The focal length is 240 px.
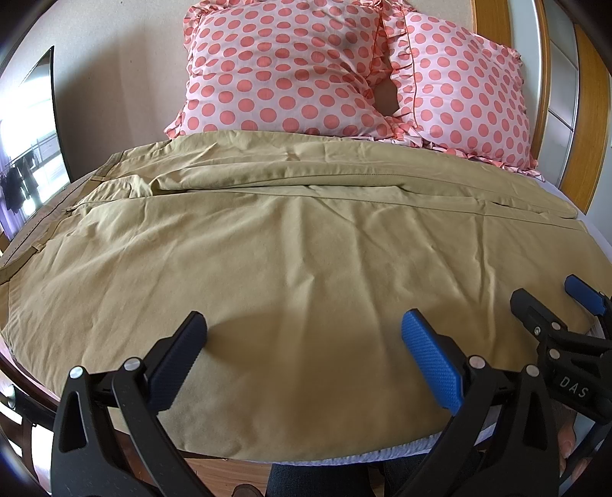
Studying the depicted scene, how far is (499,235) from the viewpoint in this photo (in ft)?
0.569

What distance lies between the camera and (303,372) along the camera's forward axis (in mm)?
96

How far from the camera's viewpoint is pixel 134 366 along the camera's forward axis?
5.8 centimetres

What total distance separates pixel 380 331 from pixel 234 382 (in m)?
0.076

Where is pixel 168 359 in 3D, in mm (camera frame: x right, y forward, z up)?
(-50, 68, -40)

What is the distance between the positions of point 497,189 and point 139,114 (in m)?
0.876

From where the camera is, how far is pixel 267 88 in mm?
351

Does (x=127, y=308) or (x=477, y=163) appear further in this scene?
(x=477, y=163)

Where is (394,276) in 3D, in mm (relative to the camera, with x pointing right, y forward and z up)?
(56, 141, -17)

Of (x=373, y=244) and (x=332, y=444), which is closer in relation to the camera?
(x=332, y=444)

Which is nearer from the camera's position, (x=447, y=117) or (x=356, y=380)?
(x=356, y=380)

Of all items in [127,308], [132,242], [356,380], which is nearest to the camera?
[356,380]

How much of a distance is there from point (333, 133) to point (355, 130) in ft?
0.143

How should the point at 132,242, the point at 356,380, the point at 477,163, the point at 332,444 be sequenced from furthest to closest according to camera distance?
the point at 477,163, the point at 132,242, the point at 356,380, the point at 332,444

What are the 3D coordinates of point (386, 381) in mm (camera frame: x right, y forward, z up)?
(37, 90, -60)

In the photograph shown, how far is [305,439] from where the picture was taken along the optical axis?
0.234 ft

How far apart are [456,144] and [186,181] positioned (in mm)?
486

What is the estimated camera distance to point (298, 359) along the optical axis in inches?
3.97

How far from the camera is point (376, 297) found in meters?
0.129

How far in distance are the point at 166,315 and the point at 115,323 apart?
0.132ft

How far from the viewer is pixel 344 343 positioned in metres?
0.107

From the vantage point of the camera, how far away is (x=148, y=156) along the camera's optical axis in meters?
0.345

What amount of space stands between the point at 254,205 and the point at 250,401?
0.163 m
